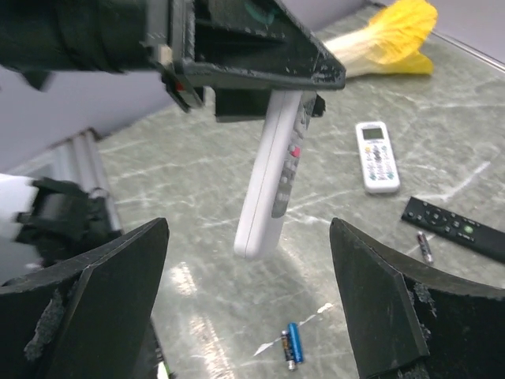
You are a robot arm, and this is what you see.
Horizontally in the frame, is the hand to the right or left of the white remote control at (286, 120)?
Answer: Left
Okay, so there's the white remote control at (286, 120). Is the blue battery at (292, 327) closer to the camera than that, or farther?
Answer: Farther
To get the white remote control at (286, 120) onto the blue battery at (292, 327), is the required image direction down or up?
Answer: Down
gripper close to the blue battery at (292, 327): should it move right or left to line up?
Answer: Right
